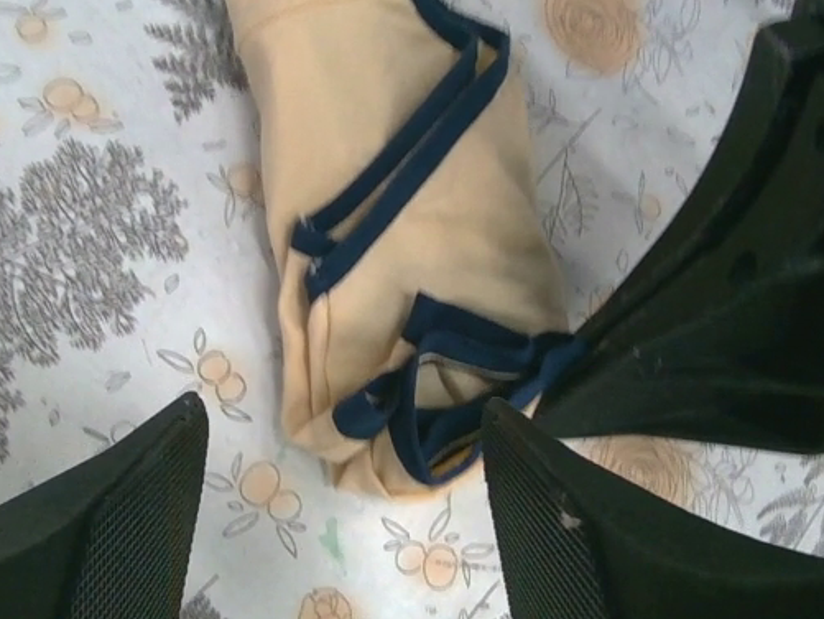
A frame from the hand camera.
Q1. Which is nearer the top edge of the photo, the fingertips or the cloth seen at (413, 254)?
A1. The cloth seen at (413, 254).

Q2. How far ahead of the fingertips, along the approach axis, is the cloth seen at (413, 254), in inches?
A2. Roughly 2.7in.

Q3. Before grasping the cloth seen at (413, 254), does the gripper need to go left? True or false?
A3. false

